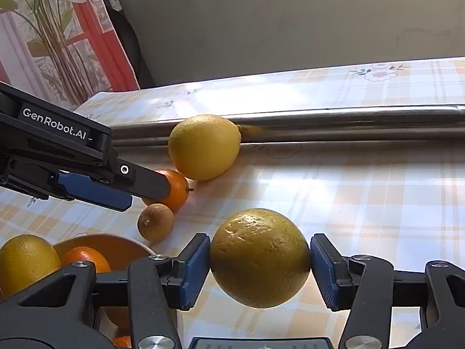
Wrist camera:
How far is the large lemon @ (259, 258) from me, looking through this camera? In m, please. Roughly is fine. Roughly 0.13 meters.
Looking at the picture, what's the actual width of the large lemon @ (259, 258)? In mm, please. Roughly 40 millimeters.
